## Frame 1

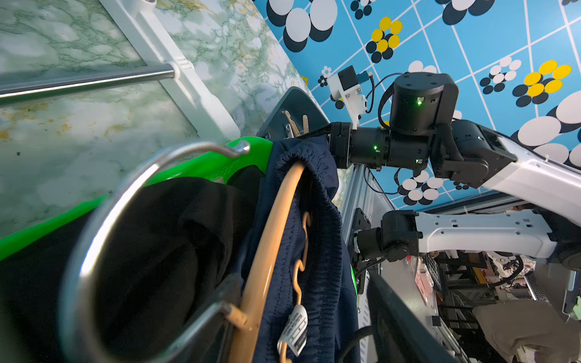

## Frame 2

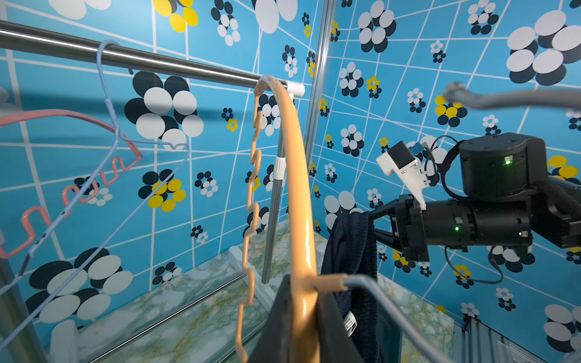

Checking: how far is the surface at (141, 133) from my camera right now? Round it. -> 46 cm
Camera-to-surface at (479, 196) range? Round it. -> 24 cm
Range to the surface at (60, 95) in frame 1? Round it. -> 20 cm
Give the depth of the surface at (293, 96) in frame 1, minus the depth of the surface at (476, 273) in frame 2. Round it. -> -19 cm
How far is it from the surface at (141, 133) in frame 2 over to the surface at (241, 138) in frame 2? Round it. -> 27 cm
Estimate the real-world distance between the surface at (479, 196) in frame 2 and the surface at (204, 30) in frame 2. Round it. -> 62 cm
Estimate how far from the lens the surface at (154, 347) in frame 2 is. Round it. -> 46 cm
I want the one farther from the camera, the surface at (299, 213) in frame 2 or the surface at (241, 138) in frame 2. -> The surface at (241, 138) in frame 2
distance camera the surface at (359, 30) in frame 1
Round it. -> 55 cm
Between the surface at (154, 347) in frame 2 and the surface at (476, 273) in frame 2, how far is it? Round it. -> 90 cm
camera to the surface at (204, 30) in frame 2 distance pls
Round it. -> 49 cm
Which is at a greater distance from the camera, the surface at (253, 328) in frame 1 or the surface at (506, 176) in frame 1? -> The surface at (506, 176) in frame 1
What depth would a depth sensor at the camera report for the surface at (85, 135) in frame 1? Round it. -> 21 cm
